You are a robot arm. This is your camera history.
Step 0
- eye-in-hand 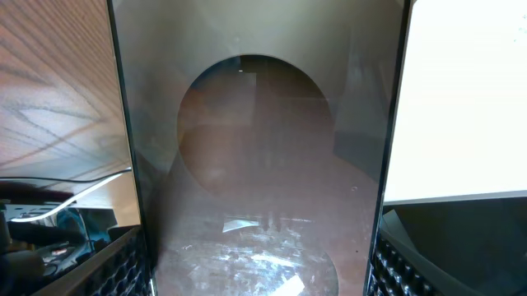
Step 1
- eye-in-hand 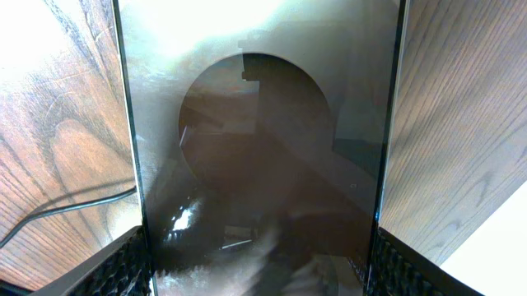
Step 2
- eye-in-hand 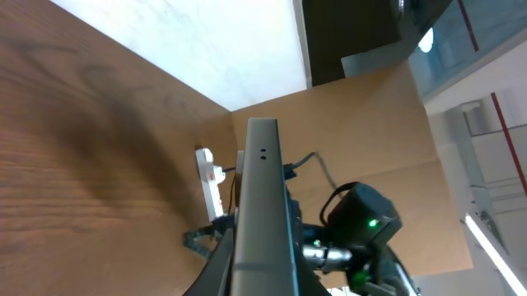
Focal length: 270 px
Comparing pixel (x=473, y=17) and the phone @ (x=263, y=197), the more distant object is pixel (x=473, y=17).
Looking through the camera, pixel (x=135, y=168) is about 50.3 centimetres away.
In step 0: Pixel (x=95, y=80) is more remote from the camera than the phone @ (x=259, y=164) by 21.0 centimetres.
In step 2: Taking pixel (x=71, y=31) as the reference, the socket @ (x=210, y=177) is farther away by 30.6 centimetres.
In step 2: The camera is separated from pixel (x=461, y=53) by 265.0 centimetres.
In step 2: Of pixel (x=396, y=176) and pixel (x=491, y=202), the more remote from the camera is pixel (x=491, y=202).
